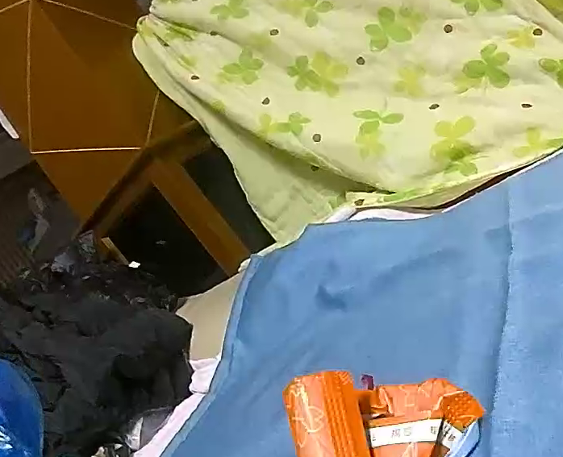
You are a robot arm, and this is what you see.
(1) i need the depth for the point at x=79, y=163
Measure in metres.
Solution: I'd estimate 1.285 m.
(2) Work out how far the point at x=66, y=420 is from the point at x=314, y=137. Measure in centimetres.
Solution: 71.6 cm or so.
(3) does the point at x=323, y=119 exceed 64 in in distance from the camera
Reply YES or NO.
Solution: NO
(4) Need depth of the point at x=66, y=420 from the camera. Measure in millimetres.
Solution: 733 mm from the camera.
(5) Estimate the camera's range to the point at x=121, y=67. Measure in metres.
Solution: It's roughly 1.241 m from the lens.
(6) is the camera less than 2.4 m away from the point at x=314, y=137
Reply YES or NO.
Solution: YES
